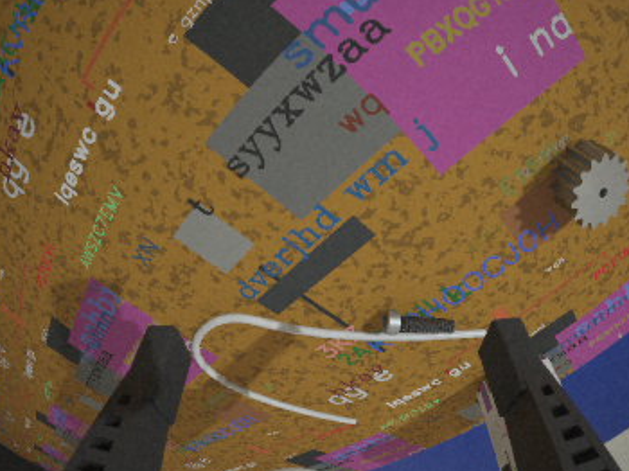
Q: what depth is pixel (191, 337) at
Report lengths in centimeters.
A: 21.7
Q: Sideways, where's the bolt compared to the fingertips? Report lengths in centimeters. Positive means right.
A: 5.0
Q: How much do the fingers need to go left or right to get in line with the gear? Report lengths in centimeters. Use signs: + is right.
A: 12.8
